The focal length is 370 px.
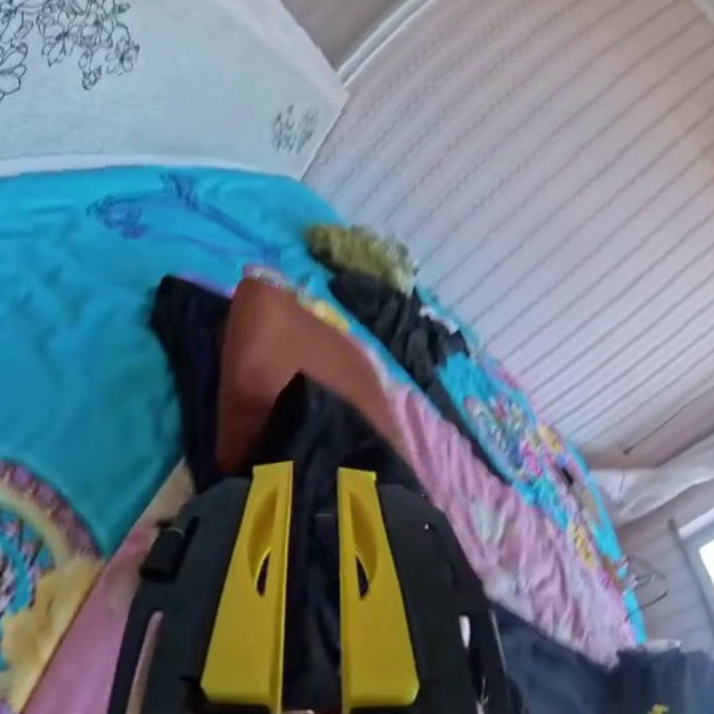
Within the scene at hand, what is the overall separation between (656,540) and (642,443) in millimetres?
667

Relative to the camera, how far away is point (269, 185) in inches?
55.69

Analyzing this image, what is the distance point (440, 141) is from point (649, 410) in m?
2.038

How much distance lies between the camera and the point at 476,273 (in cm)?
203.5

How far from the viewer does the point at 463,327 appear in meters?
2.005

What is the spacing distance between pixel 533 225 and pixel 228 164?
1.495 metres

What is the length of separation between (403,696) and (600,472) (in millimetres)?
2664

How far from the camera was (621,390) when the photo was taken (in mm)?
2090

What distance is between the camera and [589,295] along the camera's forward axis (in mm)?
1939

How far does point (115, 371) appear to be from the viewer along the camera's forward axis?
0.371 m

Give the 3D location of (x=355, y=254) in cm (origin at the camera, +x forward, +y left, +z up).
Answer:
(122.5, 0.1, 33.3)

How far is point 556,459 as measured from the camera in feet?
5.335

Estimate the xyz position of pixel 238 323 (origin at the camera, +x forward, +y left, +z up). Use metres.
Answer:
(0.463, 0.146, 0.046)

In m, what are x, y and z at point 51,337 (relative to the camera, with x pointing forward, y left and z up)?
(0.339, 0.335, 0.045)

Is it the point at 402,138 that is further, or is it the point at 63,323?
the point at 402,138

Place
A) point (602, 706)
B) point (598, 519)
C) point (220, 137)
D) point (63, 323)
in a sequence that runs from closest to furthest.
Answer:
point (63, 323) < point (602, 706) < point (220, 137) < point (598, 519)

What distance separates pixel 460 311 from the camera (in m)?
2.136

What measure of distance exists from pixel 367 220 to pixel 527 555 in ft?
5.820

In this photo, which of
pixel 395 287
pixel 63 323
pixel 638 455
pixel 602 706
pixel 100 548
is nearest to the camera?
pixel 100 548

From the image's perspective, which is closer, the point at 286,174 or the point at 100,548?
the point at 100,548

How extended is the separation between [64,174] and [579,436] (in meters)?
2.786

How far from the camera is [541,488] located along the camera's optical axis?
3.871ft
